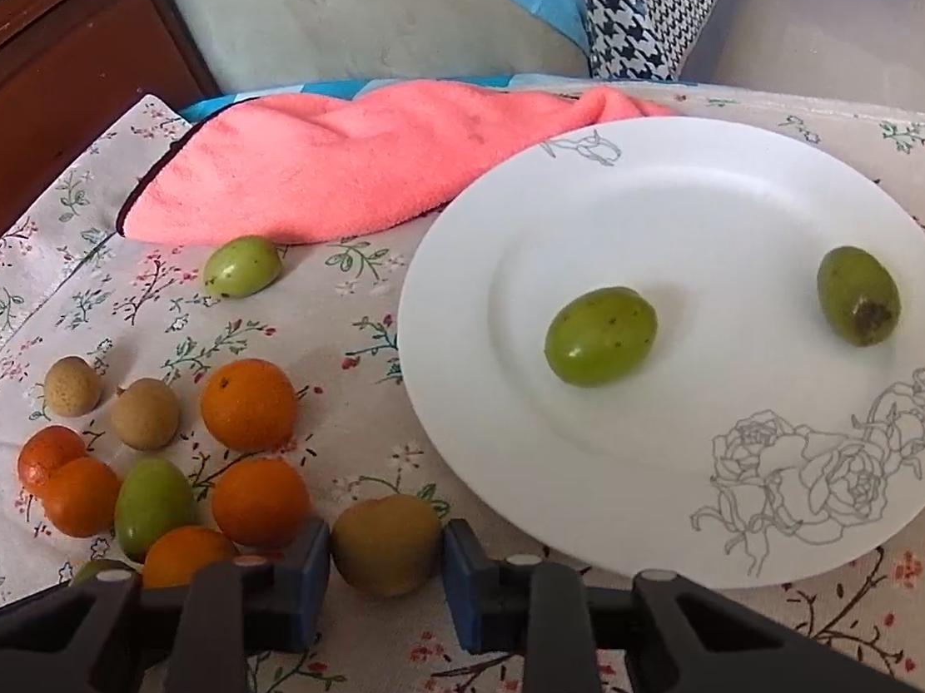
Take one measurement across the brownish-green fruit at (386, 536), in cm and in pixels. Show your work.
Actual span: about 2.3 cm
Edges: (378, 498), (400, 596)
Span in the image = sqrt((400 - 378)^2 + (596 - 498)^2) = 100 px
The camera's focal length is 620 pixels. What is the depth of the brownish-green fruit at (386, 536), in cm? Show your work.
Distance = focal length * actual span / span in the image = 620 * 2.3 / 100 = 14.3 cm
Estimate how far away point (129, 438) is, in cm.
22.6
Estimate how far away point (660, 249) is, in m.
0.210
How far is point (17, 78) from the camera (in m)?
0.338
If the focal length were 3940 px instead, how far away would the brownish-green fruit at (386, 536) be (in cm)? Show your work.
Distance = focal length * actual span / span in the image = 3940 * 2.3 / 100 = 90.6 cm
